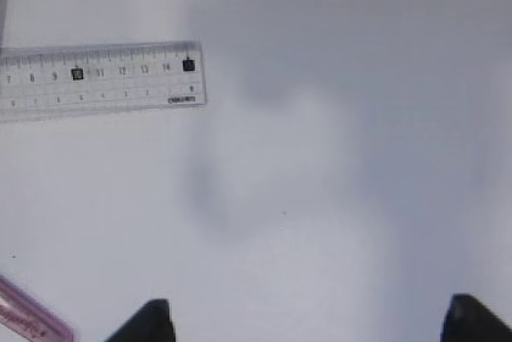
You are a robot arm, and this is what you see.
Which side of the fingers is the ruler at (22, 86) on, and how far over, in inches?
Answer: 5.1 inches to the left
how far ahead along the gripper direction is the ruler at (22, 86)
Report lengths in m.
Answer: about 0.180 metres
